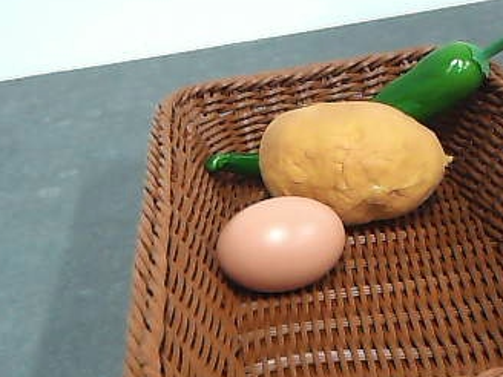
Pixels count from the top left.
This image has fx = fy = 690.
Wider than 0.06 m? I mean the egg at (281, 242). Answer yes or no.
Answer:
No
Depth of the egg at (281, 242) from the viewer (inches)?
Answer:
The camera is 12.2 in from the egg at (281, 242).
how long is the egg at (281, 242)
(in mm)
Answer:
Roughly 60 mm at its longest.
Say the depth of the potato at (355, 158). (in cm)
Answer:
Estimated at 33.3 cm.
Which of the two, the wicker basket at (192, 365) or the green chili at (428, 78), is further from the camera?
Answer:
It would be the green chili.
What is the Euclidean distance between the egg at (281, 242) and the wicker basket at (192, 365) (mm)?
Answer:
Roughly 81 mm in a straight line.
